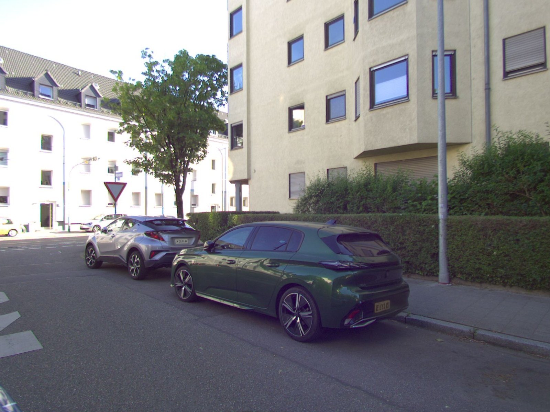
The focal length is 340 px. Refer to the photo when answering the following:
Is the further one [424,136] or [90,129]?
[90,129]

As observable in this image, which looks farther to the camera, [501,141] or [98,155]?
[98,155]

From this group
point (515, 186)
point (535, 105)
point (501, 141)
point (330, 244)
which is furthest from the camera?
point (535, 105)

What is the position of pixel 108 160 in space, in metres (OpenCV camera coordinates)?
(-16.43, -4.33, 32.90)

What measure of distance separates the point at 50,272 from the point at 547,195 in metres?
11.5

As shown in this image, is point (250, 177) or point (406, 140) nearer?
point (406, 140)

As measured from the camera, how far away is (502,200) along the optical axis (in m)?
7.22

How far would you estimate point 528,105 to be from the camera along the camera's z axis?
876 centimetres

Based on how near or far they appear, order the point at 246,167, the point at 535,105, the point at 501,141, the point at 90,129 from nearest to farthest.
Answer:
the point at 501,141 → the point at 535,105 → the point at 246,167 → the point at 90,129

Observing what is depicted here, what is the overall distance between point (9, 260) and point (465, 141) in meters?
14.9

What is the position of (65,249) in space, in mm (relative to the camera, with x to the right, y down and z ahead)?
(-9679, 1940, 15278)

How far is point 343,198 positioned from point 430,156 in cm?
277

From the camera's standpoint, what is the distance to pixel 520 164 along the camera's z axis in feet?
24.2

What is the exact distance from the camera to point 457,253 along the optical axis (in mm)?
6886

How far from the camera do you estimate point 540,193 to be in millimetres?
6873

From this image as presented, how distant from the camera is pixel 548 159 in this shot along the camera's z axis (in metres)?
6.86

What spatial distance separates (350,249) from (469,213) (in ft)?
16.4

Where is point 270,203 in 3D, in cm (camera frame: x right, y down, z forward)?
(-21, -13, 1500)

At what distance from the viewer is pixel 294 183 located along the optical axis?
1410 centimetres

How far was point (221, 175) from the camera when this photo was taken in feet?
146

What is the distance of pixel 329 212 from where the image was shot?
35.9 feet

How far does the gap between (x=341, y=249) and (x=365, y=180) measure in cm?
812

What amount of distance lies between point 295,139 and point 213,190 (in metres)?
32.0
